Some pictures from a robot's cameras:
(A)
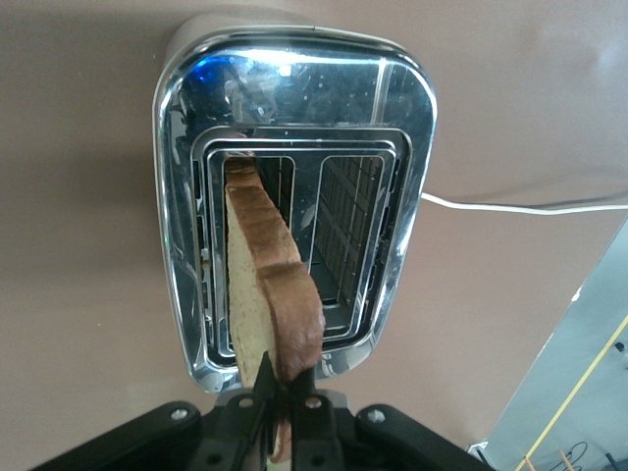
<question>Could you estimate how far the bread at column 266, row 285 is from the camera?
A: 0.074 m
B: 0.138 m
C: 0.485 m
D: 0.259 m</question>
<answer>B</answer>
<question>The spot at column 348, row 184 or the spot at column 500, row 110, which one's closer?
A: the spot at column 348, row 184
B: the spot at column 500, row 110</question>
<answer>A</answer>
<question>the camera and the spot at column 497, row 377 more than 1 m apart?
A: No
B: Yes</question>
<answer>A</answer>
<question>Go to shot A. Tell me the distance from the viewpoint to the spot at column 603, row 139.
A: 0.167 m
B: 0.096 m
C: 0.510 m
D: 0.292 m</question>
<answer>C</answer>
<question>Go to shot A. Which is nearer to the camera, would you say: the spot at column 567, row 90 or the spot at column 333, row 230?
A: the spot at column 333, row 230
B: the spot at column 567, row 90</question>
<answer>A</answer>
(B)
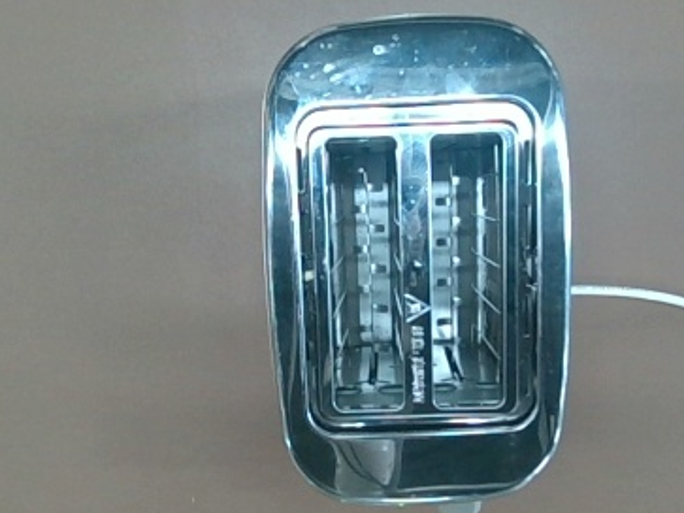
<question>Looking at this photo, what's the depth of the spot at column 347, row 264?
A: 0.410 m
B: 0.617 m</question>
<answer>A</answer>
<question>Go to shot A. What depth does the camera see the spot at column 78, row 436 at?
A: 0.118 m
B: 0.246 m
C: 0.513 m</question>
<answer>C</answer>
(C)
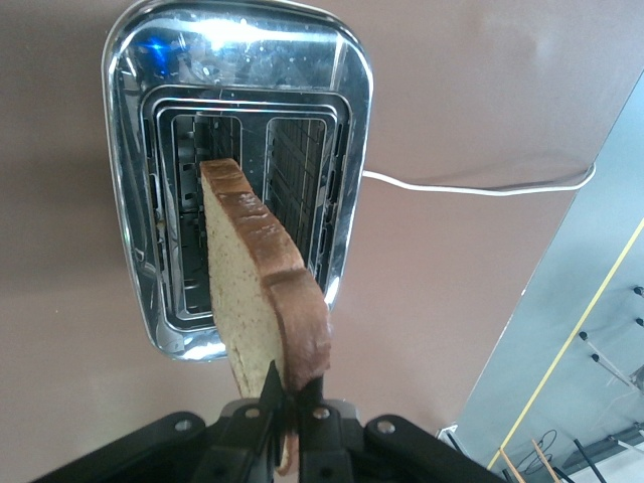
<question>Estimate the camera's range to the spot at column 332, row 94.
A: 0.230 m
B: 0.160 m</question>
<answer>A</answer>
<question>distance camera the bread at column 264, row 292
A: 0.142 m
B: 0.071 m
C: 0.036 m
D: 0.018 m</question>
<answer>A</answer>
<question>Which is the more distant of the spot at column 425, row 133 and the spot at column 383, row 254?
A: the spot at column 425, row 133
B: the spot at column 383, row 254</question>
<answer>B</answer>
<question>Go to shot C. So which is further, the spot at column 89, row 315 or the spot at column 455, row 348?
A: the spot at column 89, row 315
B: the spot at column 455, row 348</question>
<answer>B</answer>
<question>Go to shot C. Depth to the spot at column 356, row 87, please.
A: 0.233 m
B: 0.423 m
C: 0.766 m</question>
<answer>A</answer>
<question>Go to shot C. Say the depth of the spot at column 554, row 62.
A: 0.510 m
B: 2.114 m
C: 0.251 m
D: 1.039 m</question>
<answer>A</answer>
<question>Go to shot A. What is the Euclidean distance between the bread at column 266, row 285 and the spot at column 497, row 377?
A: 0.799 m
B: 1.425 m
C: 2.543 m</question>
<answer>A</answer>
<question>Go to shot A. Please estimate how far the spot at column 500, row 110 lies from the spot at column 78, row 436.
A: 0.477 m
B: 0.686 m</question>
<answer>B</answer>
